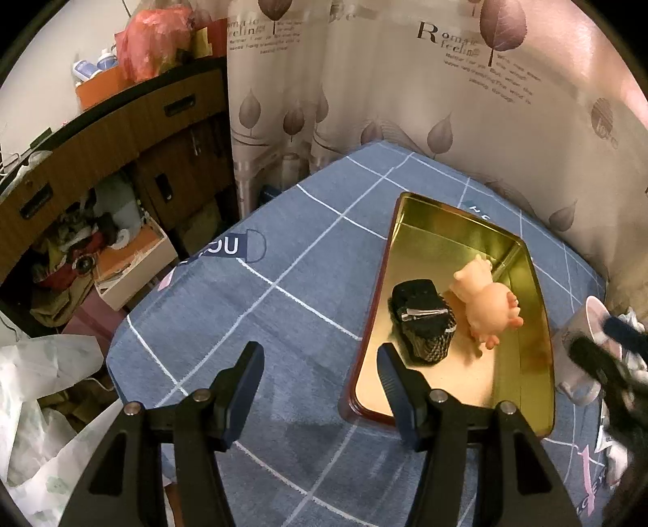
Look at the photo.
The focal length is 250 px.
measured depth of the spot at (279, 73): 405 mm
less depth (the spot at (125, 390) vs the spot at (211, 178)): the spot at (125, 390)
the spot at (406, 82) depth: 342 mm
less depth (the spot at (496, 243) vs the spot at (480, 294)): the spot at (480, 294)
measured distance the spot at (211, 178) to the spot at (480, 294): 779 mm
